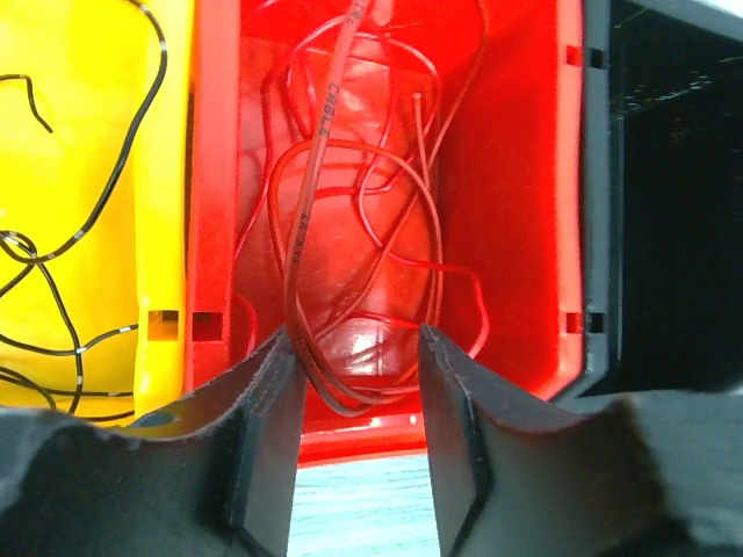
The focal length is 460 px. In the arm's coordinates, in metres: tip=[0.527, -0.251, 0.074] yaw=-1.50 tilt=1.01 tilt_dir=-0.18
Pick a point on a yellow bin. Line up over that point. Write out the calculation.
Yellow bin: pixel (88, 52)
Where the gripper would land: (322, 332)
Gap right in the image: about -0.089 m
Gap up in the image: about 0.101 m
Image right, in the arm's axes = (cos(yaw), sin(yaw)) = (cos(-1.50), sin(-1.50)) = (0.071, -0.997)
Image up, in the arm's axes = (-sin(yaw), cos(yaw)) = (0.997, 0.071)
Move = gap right * image right + gap up * image up = -0.089 * (0.071, -0.997) + 0.101 * (0.997, 0.071) = (0.094, 0.096) m
New position = tip + move = (0.527, -0.251) + (0.094, 0.096) = (0.621, -0.155) m
Distance to move = sqrt(0.094^2 + 0.096^2) = 0.134 m
Lined up before the move (within 0.02 m)? 0.134 >= 0.02, so no
